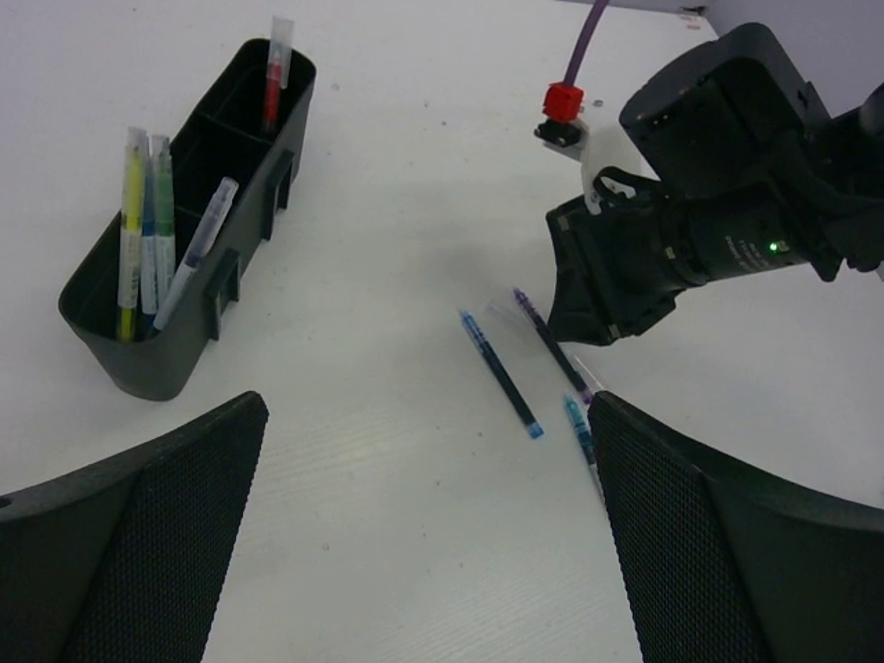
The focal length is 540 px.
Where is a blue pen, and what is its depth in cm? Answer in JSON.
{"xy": [467, 321], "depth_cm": 44.3}
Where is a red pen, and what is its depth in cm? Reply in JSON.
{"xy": [281, 35], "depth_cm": 35.9}
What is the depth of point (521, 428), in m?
0.421
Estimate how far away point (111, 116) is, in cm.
41.4
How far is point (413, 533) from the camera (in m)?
0.361
